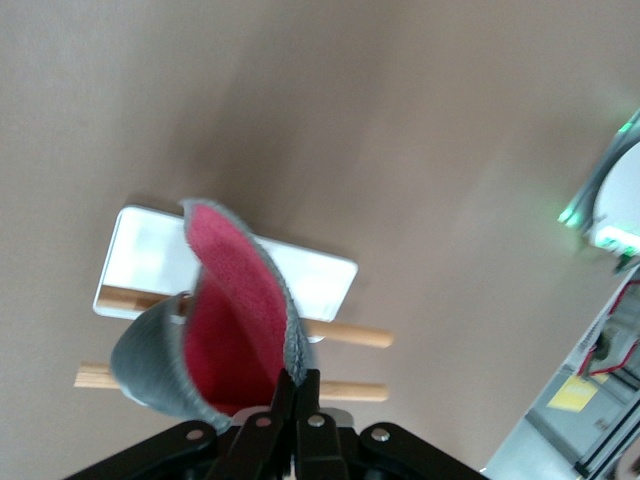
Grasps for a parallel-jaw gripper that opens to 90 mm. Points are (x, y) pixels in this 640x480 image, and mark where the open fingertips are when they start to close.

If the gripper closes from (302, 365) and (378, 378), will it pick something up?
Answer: Yes

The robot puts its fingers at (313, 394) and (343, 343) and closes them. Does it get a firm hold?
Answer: Yes

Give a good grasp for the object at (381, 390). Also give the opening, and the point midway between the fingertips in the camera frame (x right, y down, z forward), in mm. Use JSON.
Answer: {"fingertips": [[307, 365], [374, 378]], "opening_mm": 79, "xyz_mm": [18, 116, 349]}

